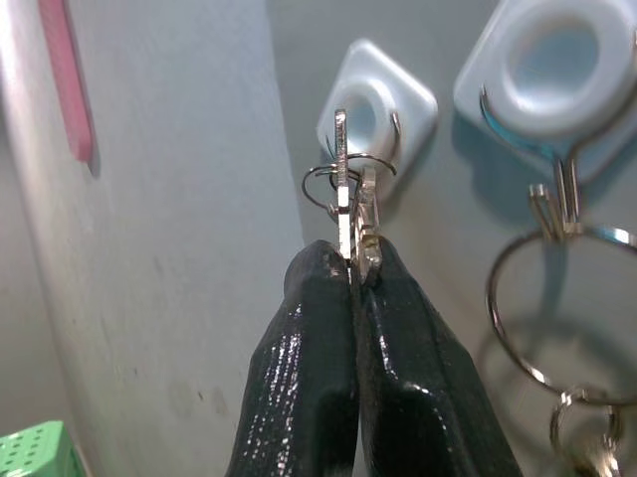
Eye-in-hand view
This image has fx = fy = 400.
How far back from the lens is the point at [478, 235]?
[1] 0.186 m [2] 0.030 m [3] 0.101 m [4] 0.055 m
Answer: [3] 0.101 m
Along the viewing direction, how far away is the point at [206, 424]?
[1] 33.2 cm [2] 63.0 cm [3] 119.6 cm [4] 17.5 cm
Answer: [1] 33.2 cm
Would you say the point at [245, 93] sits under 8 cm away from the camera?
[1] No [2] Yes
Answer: [1] No
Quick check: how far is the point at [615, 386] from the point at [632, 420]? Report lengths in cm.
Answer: 0.7 cm.
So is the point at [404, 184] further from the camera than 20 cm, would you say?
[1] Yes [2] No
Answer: [2] No
